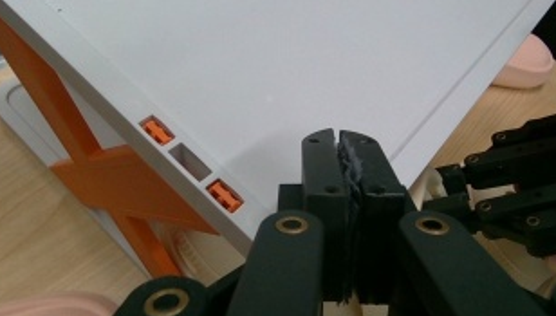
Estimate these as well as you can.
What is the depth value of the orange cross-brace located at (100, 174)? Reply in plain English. The distance between the lens and the orange cross-brace located at (100, 174) is 17.2 cm.
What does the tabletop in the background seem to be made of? It seems to be made of light-coloured wood or a wood-look material.
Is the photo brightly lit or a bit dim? A bit dim
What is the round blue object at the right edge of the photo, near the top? It's pale pink, not blue
